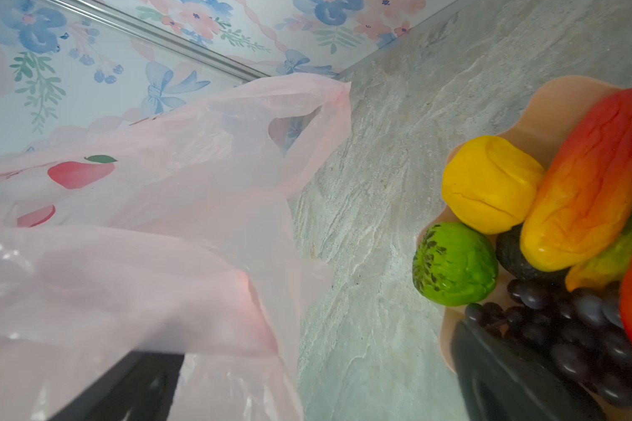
Looking through the wrist camera, the vertical separation between the gripper's forward line and the peach scalloped dish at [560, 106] is 3 centimetres up.
The side of the gripper that the yellow fruit is on is the right.
To be in line with the peach scalloped dish, the fingertips should slide 19 centimetres to the right.
Depth-wise, along the approach, the yellow fruit lies in front of the fingers by 13 centimetres.
